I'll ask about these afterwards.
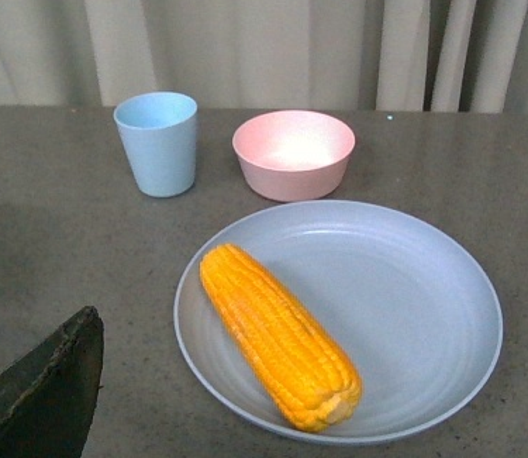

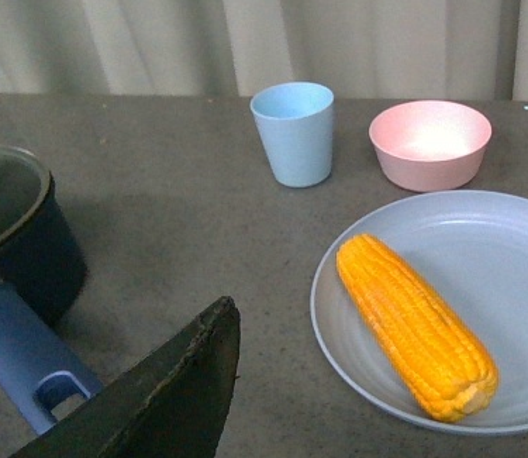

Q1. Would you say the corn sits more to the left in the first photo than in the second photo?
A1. yes

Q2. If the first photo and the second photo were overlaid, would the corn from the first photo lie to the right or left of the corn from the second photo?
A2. left

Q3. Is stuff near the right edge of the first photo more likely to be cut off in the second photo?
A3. yes

